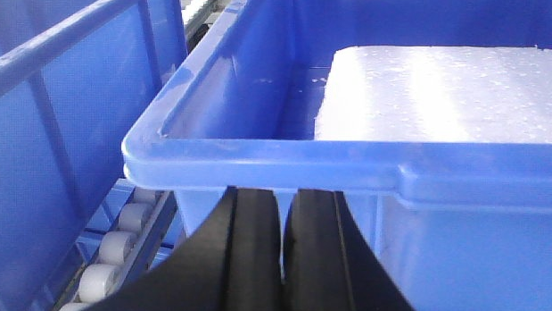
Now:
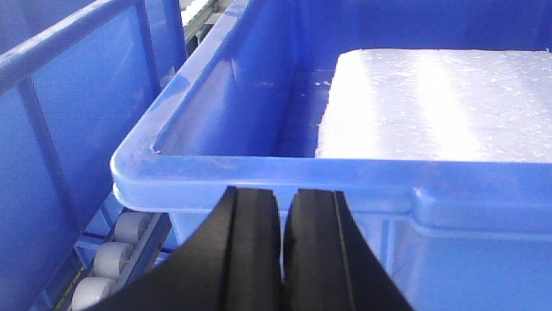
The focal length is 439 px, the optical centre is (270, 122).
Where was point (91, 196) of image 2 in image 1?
[96, 187]
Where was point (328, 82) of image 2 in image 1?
[325, 79]
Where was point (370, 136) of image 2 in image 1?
[364, 128]
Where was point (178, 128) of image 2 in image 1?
[183, 116]
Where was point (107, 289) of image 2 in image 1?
[111, 277]
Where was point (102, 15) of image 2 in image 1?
[106, 13]
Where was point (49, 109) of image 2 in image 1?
[56, 103]
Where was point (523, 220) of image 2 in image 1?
[497, 193]
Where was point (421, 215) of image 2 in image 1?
[405, 190]
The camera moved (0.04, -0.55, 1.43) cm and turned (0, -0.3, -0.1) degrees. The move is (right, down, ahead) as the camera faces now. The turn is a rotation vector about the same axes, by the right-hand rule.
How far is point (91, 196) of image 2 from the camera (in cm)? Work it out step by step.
In image 1: (96, 187)
Lens distortion: small
Without the rotation = (96, 187) rotated by (0, 0.3, 0.1) degrees = (99, 187)
Shift in y = 187 - 196 = -9 px, too small to triangulate
Depth by eye ~ 37.9 cm
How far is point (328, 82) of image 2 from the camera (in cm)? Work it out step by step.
In image 1: (325, 79)
Lens distortion: small
Without the rotation = (325, 79) rotated by (0, 0.3, 0.1) degrees = (327, 79)
Shift in y = 79 - 82 = -3 px, too small to triangulate
Depth by eye ~ 57.5 cm
